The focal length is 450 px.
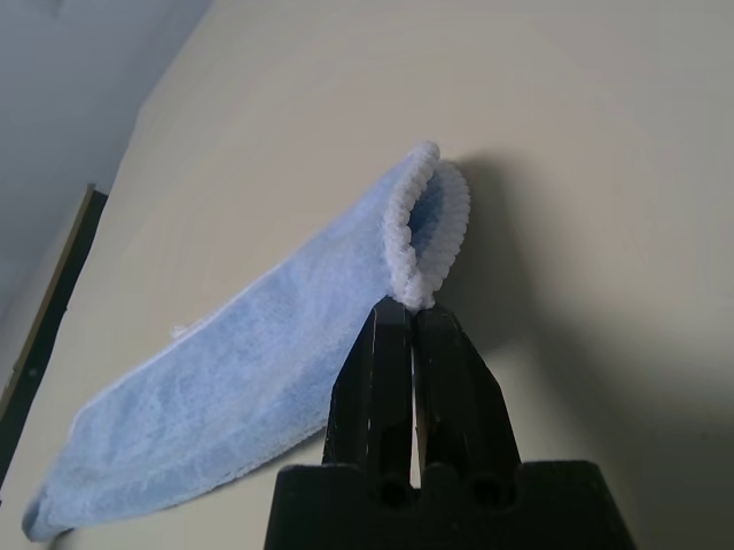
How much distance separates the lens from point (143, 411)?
11.74 inches

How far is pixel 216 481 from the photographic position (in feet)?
0.775

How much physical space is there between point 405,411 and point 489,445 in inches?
0.62

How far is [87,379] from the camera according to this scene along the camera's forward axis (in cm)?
52.1

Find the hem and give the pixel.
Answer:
(418, 230)

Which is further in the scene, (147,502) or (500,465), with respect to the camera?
(147,502)

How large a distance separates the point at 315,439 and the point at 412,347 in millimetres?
103

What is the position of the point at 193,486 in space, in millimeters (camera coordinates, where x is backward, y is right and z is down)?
(-246, -92, 115)

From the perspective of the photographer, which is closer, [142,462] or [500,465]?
[500,465]

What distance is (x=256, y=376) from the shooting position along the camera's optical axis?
221 millimetres

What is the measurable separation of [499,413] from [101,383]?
0.500 m

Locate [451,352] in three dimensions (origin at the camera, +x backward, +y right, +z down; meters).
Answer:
(-0.098, 0.019, 0.016)

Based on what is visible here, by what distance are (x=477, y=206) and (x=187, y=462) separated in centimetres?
19.9

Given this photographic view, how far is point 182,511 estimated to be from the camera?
25.4 cm

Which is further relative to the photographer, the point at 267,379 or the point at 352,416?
the point at 267,379

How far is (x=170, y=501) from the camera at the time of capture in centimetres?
25.9

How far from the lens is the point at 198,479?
0.241m

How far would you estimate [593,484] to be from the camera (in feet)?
0.203
